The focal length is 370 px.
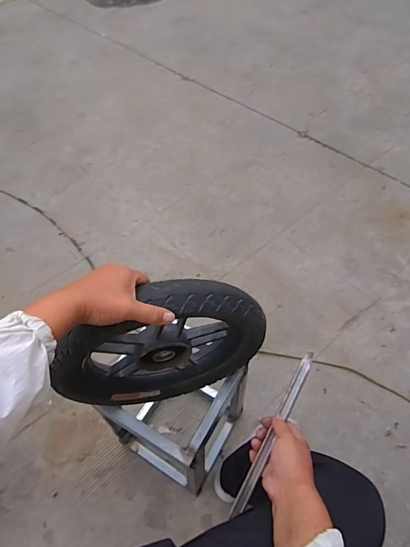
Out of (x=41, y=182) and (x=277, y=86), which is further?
(x=277, y=86)

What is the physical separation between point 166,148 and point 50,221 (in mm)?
639

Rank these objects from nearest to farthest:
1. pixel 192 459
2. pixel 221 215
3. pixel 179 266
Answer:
pixel 192 459 < pixel 179 266 < pixel 221 215

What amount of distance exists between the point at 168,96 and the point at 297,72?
2.503ft

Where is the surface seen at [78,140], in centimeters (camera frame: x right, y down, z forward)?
(-60.2, -63.3, 176.8)

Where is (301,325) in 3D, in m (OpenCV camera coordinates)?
(0.301, 0.162, 1.154)

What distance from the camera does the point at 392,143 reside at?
1705mm

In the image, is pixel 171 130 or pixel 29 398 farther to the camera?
pixel 171 130

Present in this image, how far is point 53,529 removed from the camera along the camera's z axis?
84.5 cm

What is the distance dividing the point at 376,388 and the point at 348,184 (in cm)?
87.2

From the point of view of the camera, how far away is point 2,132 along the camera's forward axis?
73.13 inches

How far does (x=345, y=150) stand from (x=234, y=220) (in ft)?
2.269

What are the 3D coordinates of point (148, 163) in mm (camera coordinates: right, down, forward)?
(-254, -493, 1661)

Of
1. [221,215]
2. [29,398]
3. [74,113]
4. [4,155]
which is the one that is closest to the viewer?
[29,398]

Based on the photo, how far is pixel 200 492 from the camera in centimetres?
88.1

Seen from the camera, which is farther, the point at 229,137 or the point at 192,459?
the point at 229,137

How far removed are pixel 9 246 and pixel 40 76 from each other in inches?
55.95

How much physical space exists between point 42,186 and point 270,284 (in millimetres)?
1055

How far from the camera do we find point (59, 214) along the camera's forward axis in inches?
58.16

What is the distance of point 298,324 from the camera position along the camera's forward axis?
1159 mm

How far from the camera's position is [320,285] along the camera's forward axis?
1.249m

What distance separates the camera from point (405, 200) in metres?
1.472

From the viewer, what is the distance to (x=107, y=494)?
2.905ft
